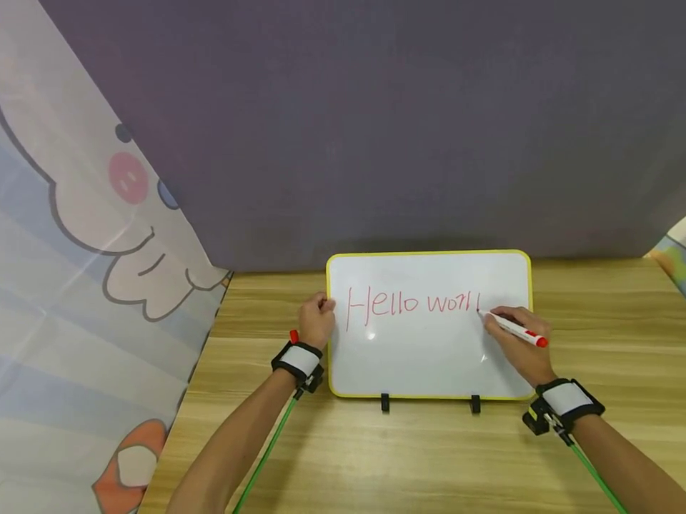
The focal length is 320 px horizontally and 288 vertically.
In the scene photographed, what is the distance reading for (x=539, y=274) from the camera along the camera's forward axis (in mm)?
692

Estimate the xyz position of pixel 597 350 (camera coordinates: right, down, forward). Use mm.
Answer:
(468, 190, 580)

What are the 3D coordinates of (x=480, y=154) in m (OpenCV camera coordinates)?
(0.257, -0.212, 0.598)

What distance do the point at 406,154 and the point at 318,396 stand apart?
1.684 ft

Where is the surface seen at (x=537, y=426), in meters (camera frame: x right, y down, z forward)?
(0.275, 0.266, 0.449)

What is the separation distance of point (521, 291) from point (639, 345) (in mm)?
287

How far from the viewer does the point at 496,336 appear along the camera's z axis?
1.581 feet

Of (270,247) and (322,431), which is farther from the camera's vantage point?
(270,247)

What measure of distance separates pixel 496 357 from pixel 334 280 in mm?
313

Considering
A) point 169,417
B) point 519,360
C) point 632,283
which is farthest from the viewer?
point 632,283

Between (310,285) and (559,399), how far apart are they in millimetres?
537

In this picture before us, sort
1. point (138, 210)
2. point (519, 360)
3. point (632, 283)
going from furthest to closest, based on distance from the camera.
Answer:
point (632, 283), point (138, 210), point (519, 360)

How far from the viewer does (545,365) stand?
444 mm

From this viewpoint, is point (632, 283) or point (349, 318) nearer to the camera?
point (349, 318)

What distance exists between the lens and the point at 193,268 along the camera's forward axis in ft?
2.144

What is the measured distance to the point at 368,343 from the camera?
1.862ft

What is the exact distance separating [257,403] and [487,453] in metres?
0.385

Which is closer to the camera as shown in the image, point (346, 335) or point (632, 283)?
point (346, 335)

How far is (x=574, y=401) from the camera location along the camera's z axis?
404mm

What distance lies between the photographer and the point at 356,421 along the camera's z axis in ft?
1.850

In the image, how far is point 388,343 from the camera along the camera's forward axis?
564 mm

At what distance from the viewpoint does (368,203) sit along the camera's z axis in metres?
0.622

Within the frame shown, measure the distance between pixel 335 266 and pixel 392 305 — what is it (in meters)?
0.127
